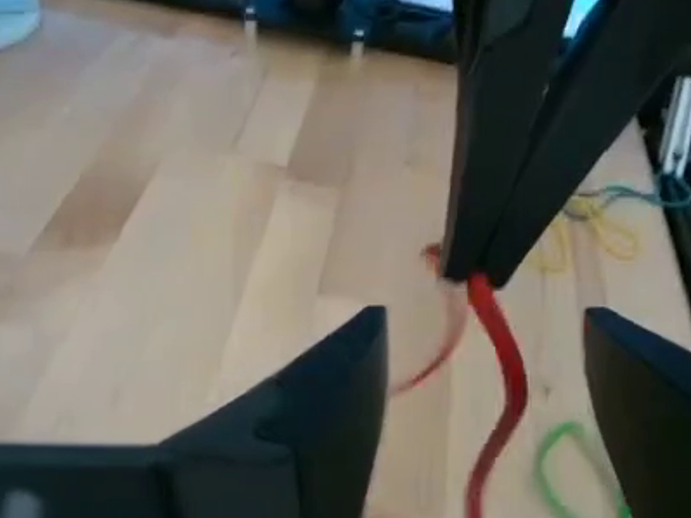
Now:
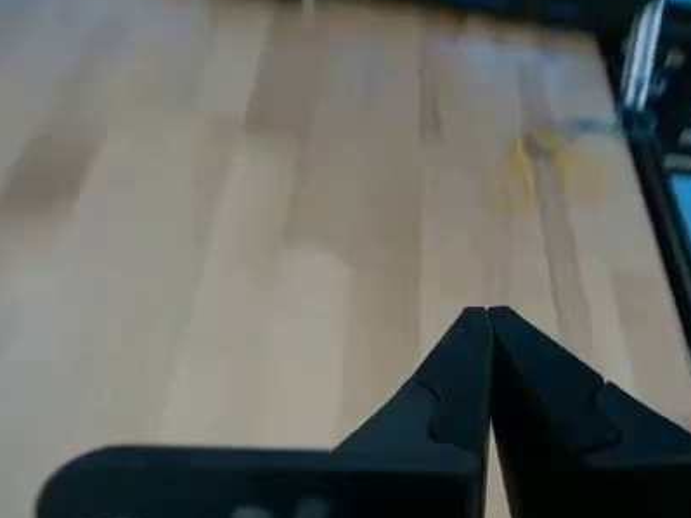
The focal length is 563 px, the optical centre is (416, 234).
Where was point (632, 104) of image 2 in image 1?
[671, 172]
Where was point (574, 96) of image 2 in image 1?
[611, 162]
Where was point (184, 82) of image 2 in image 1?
[233, 126]
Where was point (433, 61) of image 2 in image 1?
hidden
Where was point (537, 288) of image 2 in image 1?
[570, 353]
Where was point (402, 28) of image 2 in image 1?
[445, 86]
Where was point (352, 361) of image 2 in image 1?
hidden
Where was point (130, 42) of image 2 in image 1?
[185, 85]
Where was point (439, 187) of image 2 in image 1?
hidden
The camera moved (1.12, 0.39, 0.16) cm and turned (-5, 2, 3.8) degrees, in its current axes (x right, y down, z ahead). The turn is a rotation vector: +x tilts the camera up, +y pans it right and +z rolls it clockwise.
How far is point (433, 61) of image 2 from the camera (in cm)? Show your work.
In image 1: hidden, so can't triangulate
Depth by eye: about 52.5 cm
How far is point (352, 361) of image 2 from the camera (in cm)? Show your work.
In image 1: hidden, so can't triangulate
Depth by eye: about 33.9 cm
